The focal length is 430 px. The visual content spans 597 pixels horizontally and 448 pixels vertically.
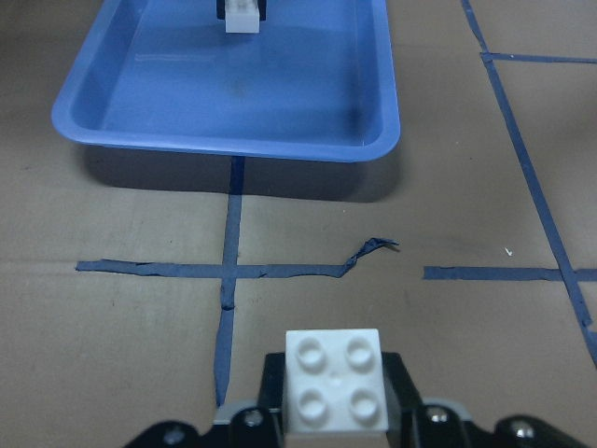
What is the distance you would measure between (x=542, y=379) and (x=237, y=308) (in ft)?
0.645

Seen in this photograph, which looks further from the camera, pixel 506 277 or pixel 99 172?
pixel 99 172

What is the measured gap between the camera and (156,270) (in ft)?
0.959

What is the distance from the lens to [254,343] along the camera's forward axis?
26.9cm

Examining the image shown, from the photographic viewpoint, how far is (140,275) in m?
0.290

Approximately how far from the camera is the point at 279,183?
337 mm

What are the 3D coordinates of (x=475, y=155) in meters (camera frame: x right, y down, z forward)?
(0.145, -0.056, 0.365)

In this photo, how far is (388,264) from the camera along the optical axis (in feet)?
0.997

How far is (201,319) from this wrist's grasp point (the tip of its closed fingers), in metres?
0.139

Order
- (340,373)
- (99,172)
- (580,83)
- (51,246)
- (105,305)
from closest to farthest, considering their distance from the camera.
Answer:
(340,373) < (105,305) < (51,246) < (99,172) < (580,83)

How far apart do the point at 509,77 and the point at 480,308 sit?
0.830 ft

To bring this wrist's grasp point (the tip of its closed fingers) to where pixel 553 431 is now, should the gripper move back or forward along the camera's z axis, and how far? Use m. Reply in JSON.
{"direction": "back", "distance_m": 0.056}

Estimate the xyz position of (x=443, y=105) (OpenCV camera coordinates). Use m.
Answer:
(0.128, -0.107, 0.397)

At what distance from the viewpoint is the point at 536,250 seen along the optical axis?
1.039 feet

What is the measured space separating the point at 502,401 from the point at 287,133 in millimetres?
251

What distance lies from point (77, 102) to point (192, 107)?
8.9cm

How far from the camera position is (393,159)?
1.171ft

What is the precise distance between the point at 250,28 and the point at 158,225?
0.234 meters

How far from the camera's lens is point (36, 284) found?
0.282 metres

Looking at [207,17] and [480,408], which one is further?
[207,17]

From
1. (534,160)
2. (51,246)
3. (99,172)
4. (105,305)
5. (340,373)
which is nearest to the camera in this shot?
(340,373)

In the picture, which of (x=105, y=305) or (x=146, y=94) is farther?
(x=146, y=94)

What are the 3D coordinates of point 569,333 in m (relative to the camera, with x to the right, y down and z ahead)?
(0.175, 0.075, 0.284)

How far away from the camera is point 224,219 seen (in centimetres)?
31.7

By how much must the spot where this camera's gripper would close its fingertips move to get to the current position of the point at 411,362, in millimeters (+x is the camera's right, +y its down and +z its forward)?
(56, 28, 109)

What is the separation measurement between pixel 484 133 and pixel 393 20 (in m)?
0.178

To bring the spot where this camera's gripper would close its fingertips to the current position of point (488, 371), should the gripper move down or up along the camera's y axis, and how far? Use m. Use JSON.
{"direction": "down", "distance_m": 0.033}
